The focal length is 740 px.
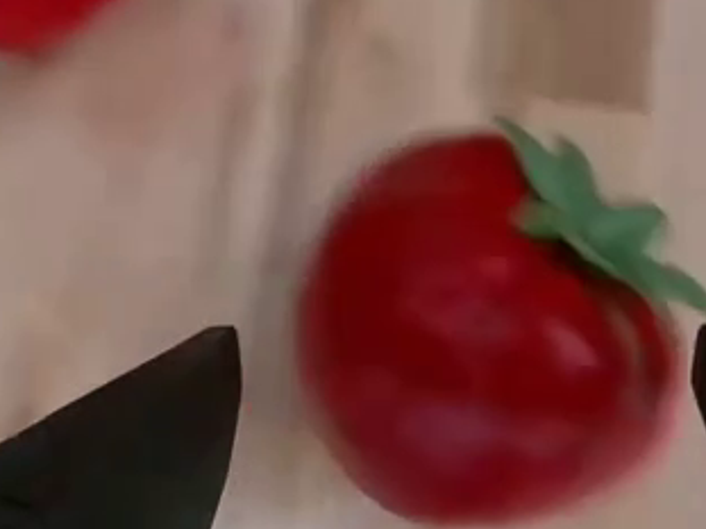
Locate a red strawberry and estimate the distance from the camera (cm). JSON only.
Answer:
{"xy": [484, 359], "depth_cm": 10.7}

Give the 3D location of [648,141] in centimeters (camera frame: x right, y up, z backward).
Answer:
(7.3, 3.0, -17.6)

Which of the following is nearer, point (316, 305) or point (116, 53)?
point (316, 305)

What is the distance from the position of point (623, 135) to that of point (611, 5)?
0.03 meters

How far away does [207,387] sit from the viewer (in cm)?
9.4

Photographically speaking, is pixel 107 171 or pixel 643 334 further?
pixel 107 171

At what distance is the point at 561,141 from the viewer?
176 millimetres

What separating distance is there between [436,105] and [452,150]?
6.1 centimetres

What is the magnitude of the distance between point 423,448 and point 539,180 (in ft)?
0.15

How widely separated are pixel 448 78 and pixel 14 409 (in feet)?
0.43

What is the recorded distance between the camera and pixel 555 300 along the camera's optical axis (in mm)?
107

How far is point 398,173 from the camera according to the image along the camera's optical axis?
0.411ft

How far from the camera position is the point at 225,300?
0.585 ft

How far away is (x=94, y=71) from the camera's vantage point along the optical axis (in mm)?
188

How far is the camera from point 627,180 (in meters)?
0.17

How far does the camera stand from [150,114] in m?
0.18

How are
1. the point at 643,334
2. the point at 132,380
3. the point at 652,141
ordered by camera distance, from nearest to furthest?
1. the point at 132,380
2. the point at 643,334
3. the point at 652,141

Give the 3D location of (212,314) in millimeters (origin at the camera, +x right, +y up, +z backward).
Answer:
(-33, -12, -178)
